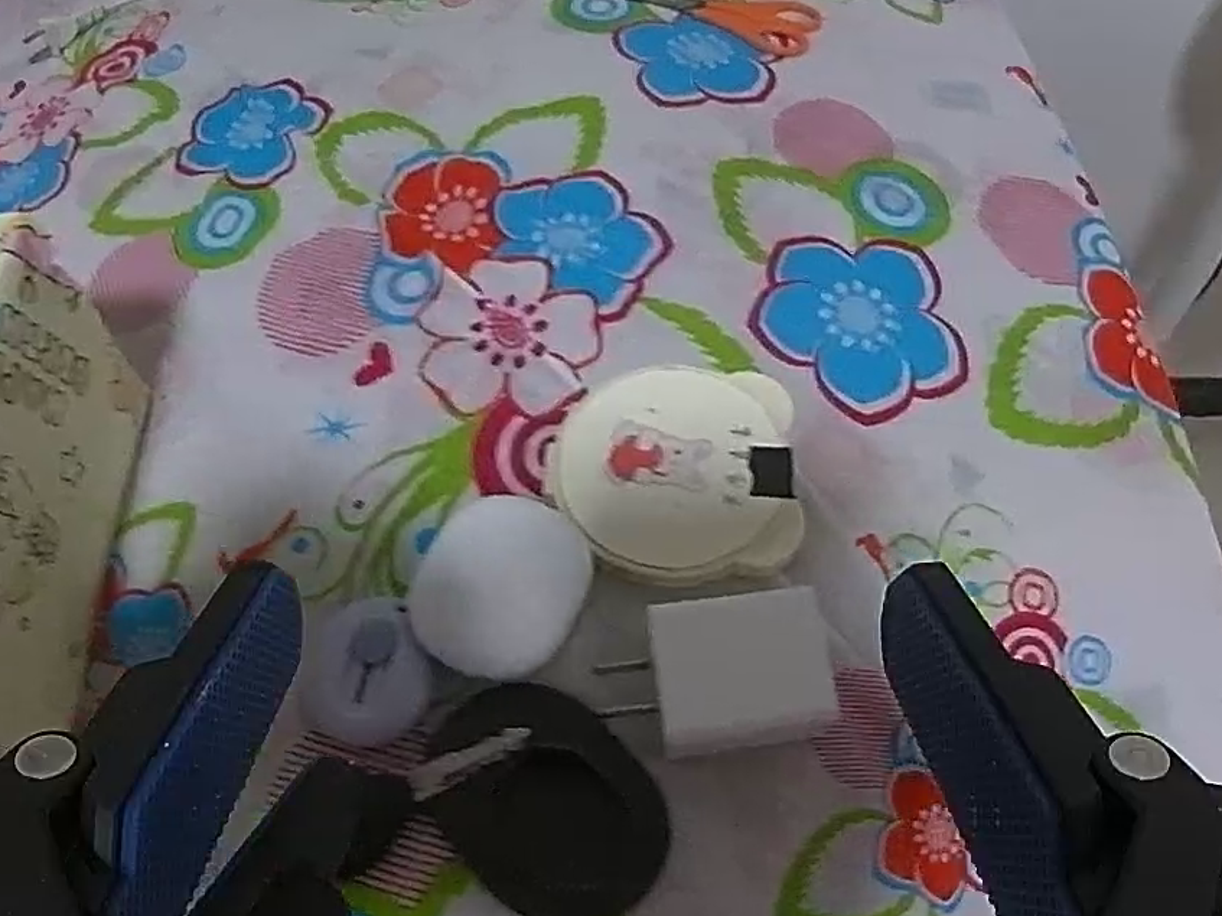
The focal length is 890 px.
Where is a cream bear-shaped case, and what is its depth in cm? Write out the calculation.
Position in the image: (683, 491)
Endpoints: (546, 490), (748, 468)
Span in pixels = sqrt((748 - 546)**2 + (490 - 468)**2) = 203 px
Actual span ~ 6.1 cm
Distance = focal length * actual span / span in pixels = 890 * 6.1 / 203 = 26.7 cm
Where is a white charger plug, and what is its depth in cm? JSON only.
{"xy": [740, 685], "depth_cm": 20.9}
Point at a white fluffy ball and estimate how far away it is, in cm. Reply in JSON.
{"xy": [502, 592], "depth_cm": 23.5}
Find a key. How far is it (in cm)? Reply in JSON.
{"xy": [481, 760], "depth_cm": 21.5}
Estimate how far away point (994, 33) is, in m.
0.426
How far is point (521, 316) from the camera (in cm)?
31.6
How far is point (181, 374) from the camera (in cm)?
30.6
